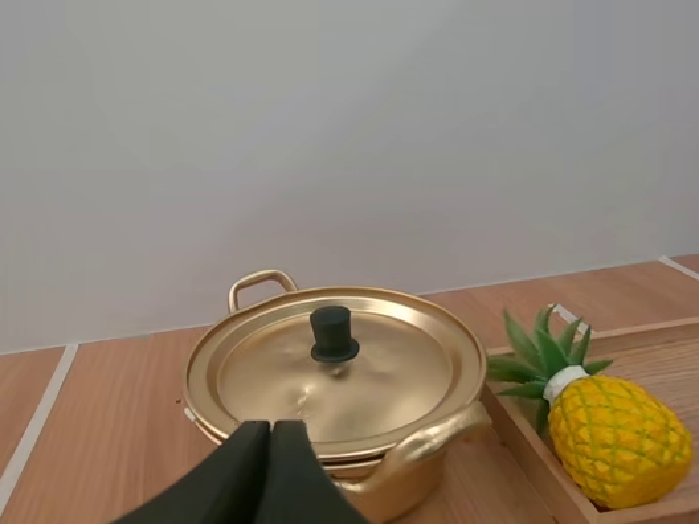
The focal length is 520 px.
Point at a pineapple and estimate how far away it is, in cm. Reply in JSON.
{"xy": [624, 446], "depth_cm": 24.0}
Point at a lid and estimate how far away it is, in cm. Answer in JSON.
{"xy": [362, 363], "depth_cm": 28.5}
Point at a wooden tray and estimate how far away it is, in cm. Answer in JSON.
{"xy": [687, 360], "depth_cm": 37.7}
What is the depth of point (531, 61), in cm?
43.9
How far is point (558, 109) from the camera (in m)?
0.463
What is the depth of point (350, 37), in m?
0.407
